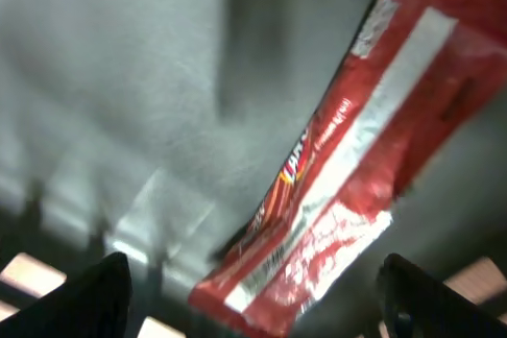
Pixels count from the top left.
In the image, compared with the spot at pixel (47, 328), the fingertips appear higher.
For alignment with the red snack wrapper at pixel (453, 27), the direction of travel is right.
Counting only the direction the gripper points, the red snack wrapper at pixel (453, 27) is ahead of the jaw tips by 4.2 cm.
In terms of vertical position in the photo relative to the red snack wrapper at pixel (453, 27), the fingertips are further down.
